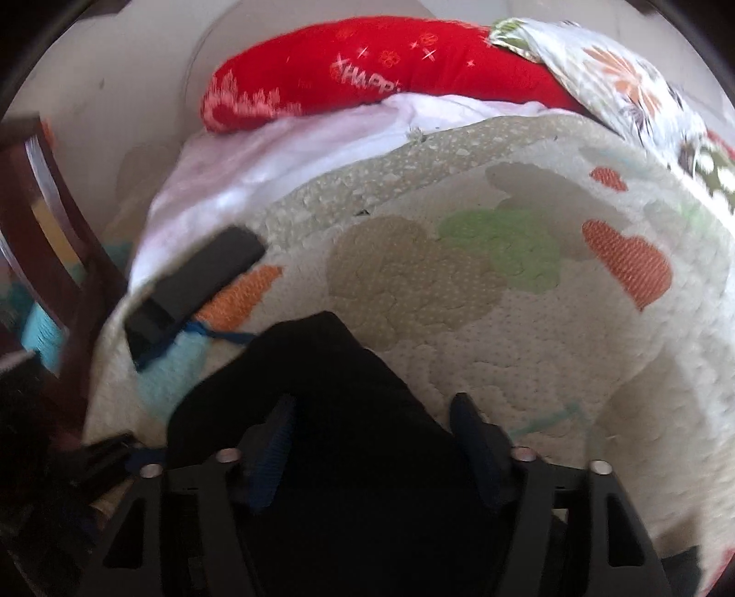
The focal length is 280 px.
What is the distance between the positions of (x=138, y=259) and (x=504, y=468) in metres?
0.450

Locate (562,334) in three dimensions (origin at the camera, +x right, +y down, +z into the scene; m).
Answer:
(0.106, 0.005, 0.129)

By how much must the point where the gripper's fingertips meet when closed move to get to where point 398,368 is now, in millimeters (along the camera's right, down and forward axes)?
(13, -14, 14)

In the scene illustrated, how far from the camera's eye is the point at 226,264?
9.03 inches

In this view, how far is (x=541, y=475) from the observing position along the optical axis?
0.202 feet

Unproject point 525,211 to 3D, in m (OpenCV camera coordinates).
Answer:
(0.125, -0.091, 0.189)

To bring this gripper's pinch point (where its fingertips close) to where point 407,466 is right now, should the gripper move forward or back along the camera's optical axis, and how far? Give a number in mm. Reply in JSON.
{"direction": "back", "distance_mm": 28}

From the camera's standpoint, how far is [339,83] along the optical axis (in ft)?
1.406

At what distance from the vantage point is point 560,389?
0.375 feet

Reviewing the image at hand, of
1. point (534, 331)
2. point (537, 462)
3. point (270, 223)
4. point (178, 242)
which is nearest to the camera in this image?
point (537, 462)

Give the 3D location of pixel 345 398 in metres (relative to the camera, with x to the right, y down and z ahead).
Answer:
(-0.011, 0.032, 0.121)

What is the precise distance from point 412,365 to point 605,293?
13.6 cm

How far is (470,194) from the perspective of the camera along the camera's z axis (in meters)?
0.215

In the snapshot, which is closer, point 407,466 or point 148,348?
point 407,466

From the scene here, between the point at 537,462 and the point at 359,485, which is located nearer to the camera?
the point at 537,462

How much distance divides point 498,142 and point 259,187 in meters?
0.304

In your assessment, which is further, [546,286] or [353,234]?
[353,234]

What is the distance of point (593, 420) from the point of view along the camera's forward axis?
0.100 metres

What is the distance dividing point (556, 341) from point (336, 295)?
0.442 ft

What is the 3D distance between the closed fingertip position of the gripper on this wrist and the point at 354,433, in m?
0.020

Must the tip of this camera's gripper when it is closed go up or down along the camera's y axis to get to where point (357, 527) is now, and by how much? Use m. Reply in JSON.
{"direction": "down", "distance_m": 0.037}

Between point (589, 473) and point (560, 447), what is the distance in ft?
0.153

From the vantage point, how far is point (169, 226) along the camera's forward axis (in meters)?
0.318

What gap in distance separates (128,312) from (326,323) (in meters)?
0.259

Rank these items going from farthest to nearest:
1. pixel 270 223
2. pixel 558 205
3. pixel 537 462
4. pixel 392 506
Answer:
1. pixel 270 223
2. pixel 558 205
3. pixel 392 506
4. pixel 537 462

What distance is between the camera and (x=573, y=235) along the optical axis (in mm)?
166

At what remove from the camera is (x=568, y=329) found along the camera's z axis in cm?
13.0
